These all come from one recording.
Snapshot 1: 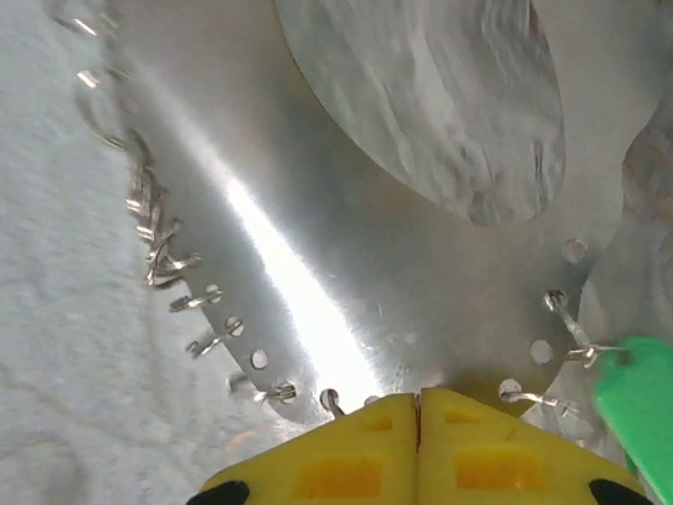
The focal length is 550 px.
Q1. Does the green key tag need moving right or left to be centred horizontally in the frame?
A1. Left

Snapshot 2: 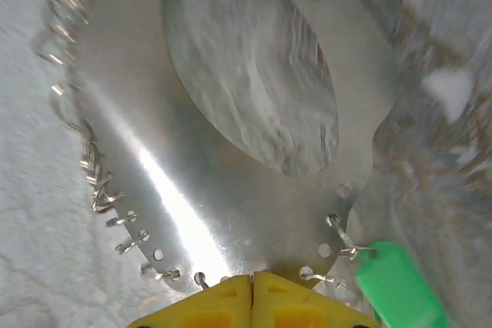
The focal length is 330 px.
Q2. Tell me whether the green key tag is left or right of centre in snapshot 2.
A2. Right

